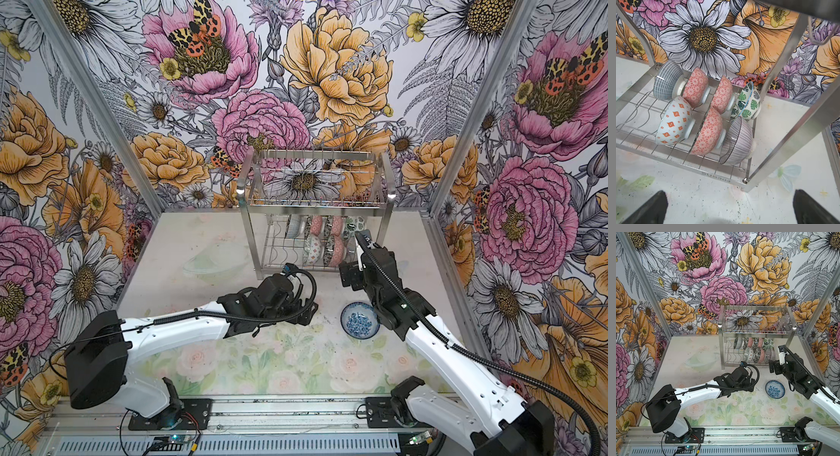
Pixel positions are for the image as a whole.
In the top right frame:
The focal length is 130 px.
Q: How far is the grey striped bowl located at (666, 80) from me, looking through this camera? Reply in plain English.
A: The depth is 0.338 metres.
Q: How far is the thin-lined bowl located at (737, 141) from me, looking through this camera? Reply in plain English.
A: The depth is 0.251 metres.
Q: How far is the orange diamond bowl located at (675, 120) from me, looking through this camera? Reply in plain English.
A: The depth is 0.263 metres.
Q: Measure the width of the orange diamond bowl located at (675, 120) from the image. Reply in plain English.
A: I'd put it at 0.065 metres.
